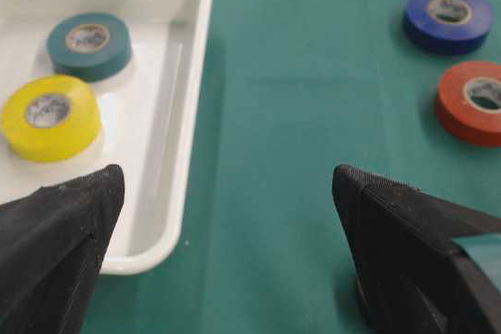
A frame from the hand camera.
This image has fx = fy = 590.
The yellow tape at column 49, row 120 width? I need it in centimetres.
7.5 centimetres
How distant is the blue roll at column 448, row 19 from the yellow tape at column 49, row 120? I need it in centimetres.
35.5 centimetres
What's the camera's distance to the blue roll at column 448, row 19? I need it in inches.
20.6 inches
